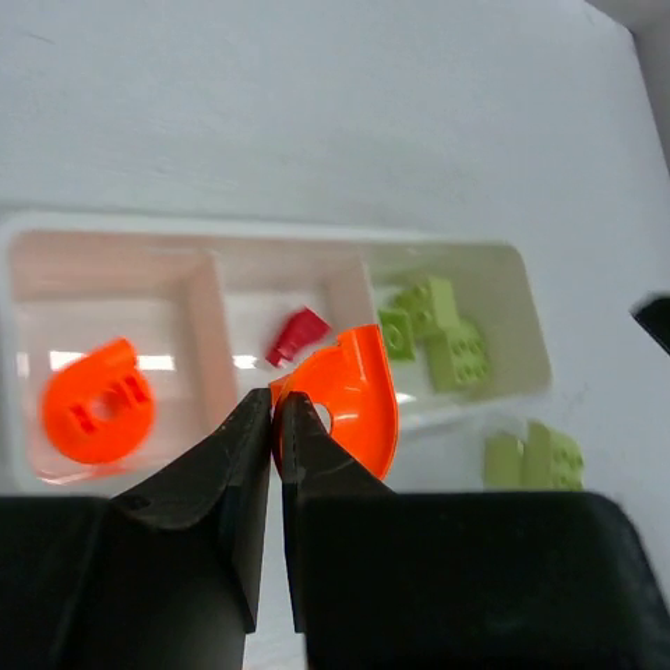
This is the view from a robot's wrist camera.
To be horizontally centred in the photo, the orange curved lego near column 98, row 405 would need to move right.
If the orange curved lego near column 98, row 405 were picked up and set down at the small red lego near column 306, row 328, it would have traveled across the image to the right.
